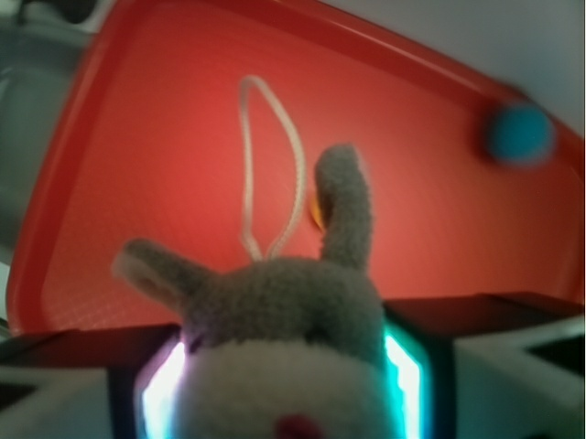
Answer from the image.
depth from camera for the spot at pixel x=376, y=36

Approximately 185 mm.

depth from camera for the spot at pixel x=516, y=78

Approximately 183 mm.

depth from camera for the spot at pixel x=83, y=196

Approximately 199 mm.

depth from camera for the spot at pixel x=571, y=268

Approximately 213 mm.

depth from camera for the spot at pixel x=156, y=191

Approximately 201 mm.

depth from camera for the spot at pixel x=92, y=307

Approximately 204 mm.

